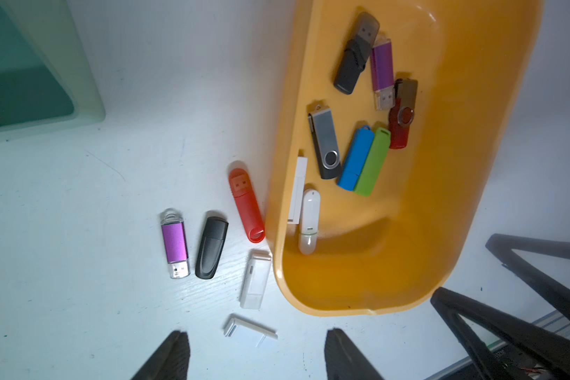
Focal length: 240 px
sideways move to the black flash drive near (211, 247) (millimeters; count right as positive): -41
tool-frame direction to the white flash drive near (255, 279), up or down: down
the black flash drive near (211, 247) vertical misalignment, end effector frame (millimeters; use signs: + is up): -30
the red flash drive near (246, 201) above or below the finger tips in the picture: above
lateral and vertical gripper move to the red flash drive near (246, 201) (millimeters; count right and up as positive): [-11, 3]
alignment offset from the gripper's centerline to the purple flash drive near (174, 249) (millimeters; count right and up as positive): [-70, -27]
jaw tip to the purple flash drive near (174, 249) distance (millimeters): 121
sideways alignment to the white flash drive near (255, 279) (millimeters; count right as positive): -5
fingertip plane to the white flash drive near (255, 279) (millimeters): 106
